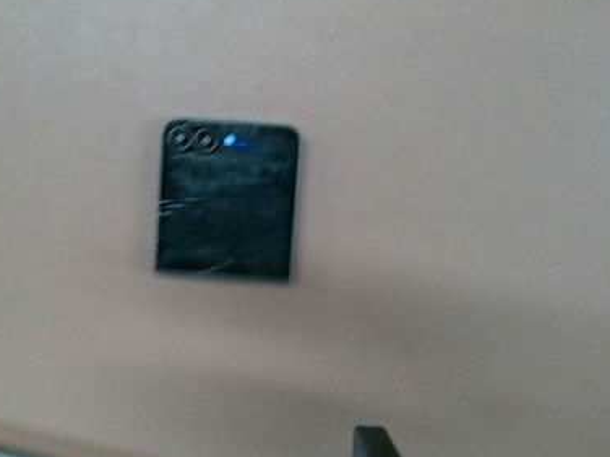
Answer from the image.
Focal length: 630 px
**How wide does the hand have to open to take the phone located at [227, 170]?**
Looks like 7.0 cm.

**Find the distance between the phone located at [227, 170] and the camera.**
33.0 cm or so.

